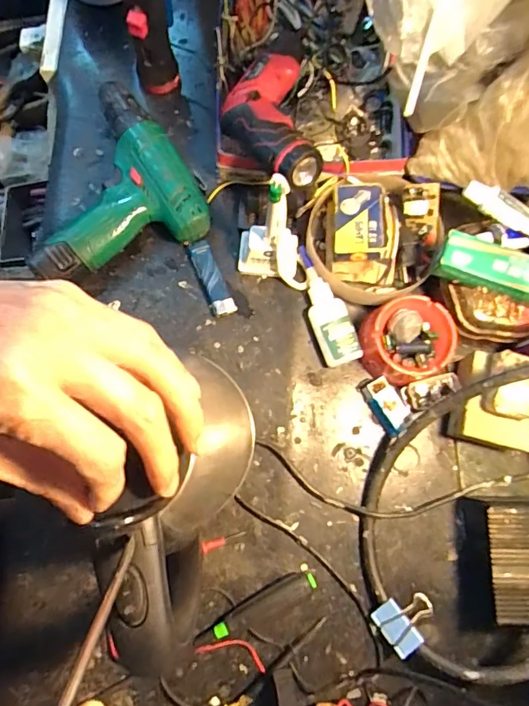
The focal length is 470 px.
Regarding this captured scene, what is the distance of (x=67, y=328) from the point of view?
0.193m

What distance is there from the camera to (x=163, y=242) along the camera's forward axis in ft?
1.644

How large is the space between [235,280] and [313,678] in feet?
1.277

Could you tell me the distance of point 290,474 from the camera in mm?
468

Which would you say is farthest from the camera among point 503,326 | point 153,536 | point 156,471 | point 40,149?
point 40,149

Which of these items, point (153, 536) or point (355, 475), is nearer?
point (153, 536)

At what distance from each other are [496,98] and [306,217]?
0.196 m

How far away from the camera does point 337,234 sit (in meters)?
0.461

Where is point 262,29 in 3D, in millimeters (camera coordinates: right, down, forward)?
(-2, -360, 527)

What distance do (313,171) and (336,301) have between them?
0.427 feet

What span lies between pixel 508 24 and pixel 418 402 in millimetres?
339

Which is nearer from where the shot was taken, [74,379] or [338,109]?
[74,379]

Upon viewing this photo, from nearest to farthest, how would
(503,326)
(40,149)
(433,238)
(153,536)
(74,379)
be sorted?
(74,379) < (153,536) < (503,326) < (433,238) < (40,149)

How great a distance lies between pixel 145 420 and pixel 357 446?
1.030 feet

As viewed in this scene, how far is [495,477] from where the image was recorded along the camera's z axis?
0.471 m

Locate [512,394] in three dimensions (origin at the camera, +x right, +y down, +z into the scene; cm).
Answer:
(22.4, 3.8, 42.7)

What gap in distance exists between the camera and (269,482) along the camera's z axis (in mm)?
466

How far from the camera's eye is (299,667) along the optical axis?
44.1 cm

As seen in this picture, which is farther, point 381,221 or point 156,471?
point 381,221

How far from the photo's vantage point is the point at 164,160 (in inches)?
18.50

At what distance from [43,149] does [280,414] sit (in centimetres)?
48.9

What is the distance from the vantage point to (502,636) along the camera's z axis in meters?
0.447

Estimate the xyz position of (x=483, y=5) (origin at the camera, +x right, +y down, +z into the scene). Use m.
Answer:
(0.136, -0.216, 0.296)
